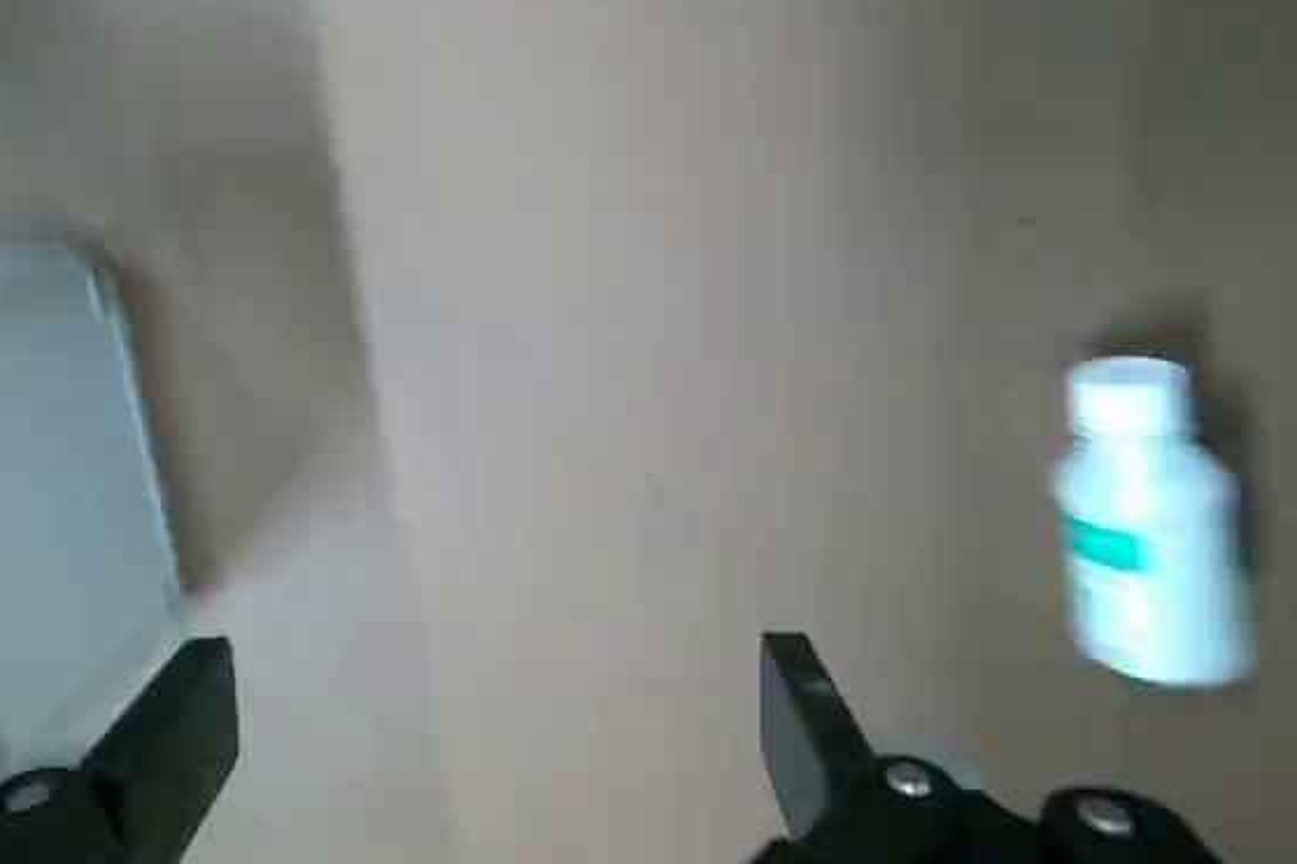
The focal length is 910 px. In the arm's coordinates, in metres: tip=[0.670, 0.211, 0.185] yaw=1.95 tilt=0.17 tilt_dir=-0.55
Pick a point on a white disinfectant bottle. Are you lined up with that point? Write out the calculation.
White disinfectant bottle: pixel (1160, 608)
Spot straight below the gripper: (602, 370)
Offset right in the picture: about 0.182 m
Offset up in the picture: about -0.063 m
Picture right, in the arm's axes = (cos(yaw), sin(yaw)) = (cos(1.95), sin(1.95)) = (-0.370, 0.929)
Picture up, in the arm's axes = (-sin(yaw), cos(yaw)) = (-0.929, -0.370)
Move = offset right * picture right + offset up * picture up = 0.182 * (-0.370, 0.929) + (-0.063) * (-0.929, -0.370) = (-0.009, 0.192) m
New position = tip + move = (0.670, 0.211) + (-0.009, 0.192) = (0.661, 0.403) m
Distance to move = sqrt((-0.009)^2 + 0.192^2) = 0.192 m
Lined up (within 0.02 m)? 0.192 >= 0.02, so no
